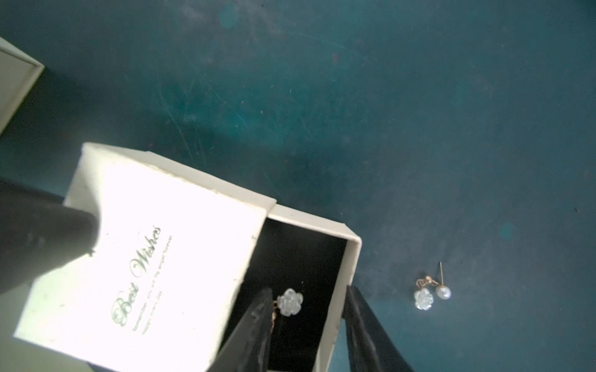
What is the distance between the camera and point (321, 102) (mm)? Just the number.

127

So is point (297, 163) further from the camera than 77 mm, would you say? (yes/no)

yes

ok so point (69, 270) and point (52, 123), which one is further away from the camera in this shot

point (52, 123)

What depth would a depth sensor at the camera report for point (117, 167) (mm)? Just the number.

85

How far does the camera sit from point (448, 259) (mm)? Just the number.

132

Depth of point (247, 248) from the viewer (mm)? Just the number.

87

